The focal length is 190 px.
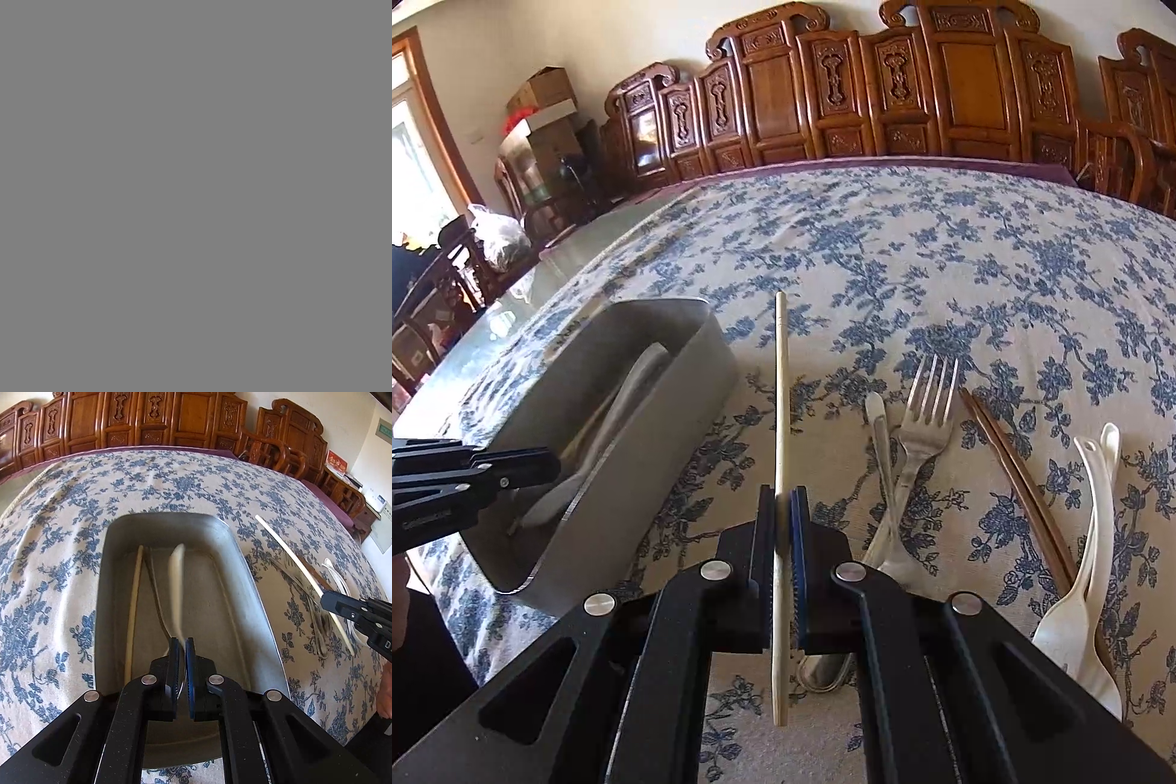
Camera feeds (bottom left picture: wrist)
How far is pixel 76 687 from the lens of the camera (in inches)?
4.58

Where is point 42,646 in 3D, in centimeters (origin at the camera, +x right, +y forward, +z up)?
(-14.8, 12.6, -5.6)

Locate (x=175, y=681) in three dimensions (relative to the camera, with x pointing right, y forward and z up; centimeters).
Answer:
(-0.9, 7.8, -4.3)

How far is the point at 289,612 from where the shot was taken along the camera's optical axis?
0.207m

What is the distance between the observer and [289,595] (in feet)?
0.730

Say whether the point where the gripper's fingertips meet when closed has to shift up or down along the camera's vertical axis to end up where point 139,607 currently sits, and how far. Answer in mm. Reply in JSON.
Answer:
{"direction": "up", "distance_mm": 23}

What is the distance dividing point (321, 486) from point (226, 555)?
5.451 feet

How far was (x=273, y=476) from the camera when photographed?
53.3cm

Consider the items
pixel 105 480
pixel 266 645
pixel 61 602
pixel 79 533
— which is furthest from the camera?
pixel 105 480

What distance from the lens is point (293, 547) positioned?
28.9cm

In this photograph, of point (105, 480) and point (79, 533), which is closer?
point (79, 533)

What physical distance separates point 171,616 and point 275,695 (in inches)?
4.89

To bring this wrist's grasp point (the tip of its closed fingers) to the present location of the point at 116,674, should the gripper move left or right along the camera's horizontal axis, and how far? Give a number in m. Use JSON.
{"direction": "left", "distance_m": 0.055}

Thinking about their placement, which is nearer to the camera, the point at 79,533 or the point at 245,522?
the point at 79,533

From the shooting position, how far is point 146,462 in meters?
0.394

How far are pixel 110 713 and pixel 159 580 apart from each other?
14.6 centimetres

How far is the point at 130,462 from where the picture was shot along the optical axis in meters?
0.385

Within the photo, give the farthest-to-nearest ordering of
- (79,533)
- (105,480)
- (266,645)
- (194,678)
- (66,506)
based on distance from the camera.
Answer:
(105,480)
(66,506)
(79,533)
(266,645)
(194,678)

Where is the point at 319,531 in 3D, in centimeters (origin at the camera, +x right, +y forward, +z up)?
(30.4, 36.6, 14.0)

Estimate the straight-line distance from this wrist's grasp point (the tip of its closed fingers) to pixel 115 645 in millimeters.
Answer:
61

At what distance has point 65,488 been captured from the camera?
0.923ft

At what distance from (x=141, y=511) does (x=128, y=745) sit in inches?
11.24

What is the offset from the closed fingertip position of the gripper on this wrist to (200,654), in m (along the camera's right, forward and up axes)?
(0.014, 0.031, -0.019)

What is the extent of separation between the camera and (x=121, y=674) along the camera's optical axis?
0.434 ft

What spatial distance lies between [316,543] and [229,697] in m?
0.379

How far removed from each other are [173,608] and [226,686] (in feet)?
0.372
